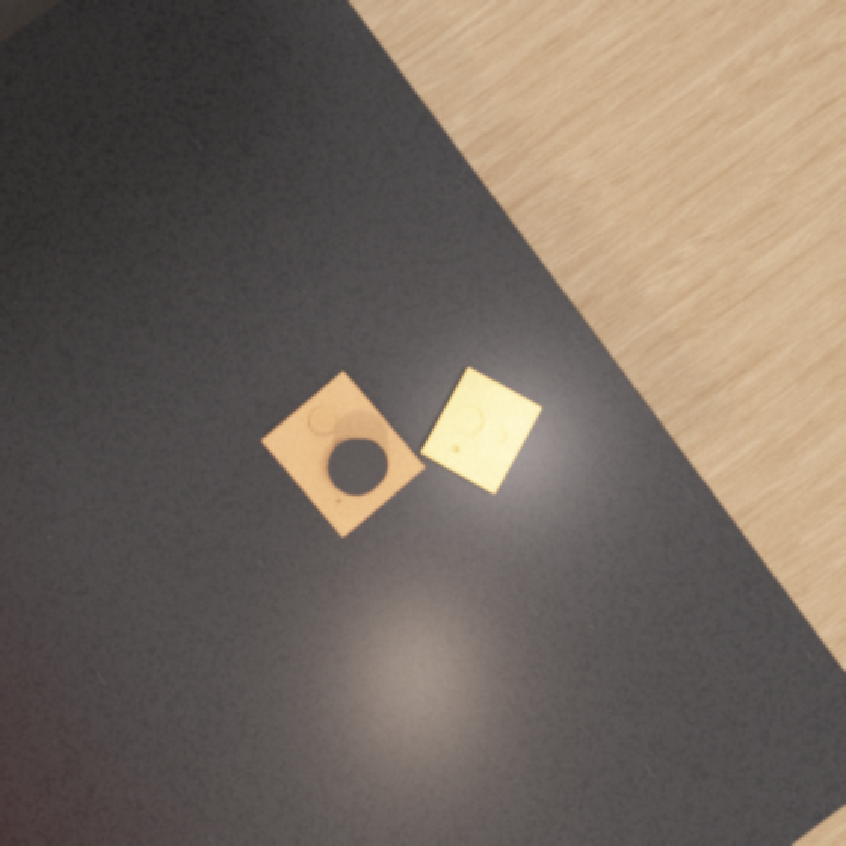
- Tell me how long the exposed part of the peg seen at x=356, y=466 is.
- roughly 32 mm
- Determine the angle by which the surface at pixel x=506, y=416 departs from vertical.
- roughly 90 deg
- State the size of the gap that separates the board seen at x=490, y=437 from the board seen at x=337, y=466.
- roughly 6 mm
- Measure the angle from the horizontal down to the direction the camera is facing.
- roughly 88 deg
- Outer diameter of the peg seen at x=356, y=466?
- roughly 46 mm
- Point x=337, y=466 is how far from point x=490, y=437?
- roughly 128 mm
